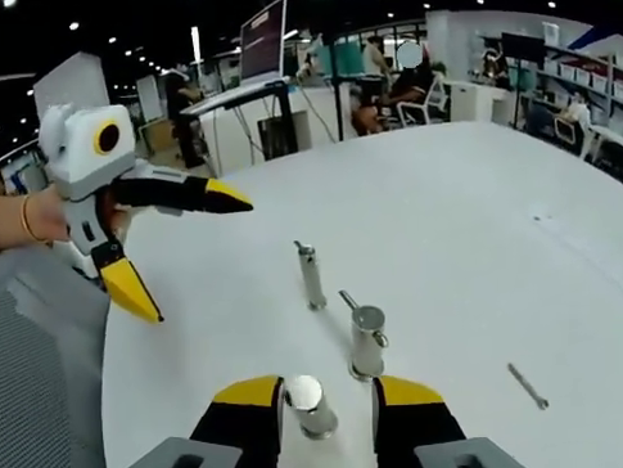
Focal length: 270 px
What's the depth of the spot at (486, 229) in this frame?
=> 30.3 cm
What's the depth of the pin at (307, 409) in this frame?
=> 11.0 cm
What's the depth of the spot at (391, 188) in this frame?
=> 41.8 cm
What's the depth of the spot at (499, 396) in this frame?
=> 14.0 cm
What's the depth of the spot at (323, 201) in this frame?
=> 41.0 cm
